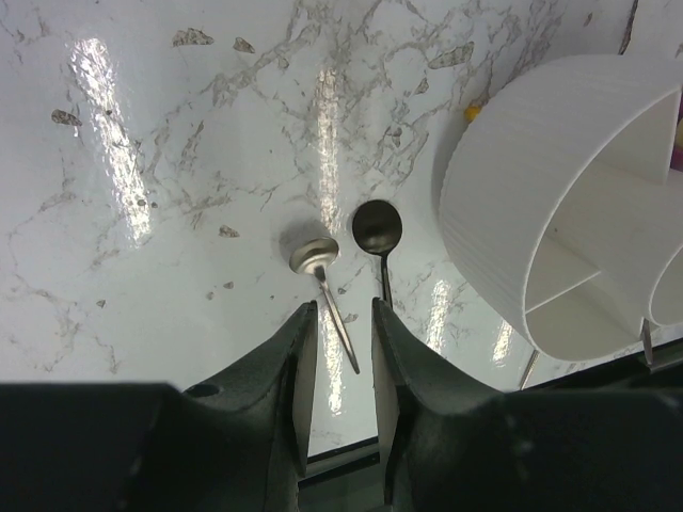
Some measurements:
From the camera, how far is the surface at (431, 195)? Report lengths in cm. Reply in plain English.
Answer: Measured from the camera, the surface at (431, 195) is 25.5 cm away.
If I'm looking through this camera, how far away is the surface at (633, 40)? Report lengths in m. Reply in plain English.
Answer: The depth of the surface at (633, 40) is 0.248 m.
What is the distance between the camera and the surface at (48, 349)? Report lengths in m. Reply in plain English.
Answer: The estimated depth of the surface at (48, 349) from the camera is 0.219 m.
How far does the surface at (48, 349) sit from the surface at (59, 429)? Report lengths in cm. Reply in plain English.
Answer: The distance separating the surface at (59, 429) and the surface at (48, 349) is roughly 23.5 cm.
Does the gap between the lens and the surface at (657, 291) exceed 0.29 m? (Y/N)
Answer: N.
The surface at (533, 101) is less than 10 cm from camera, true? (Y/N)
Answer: N.
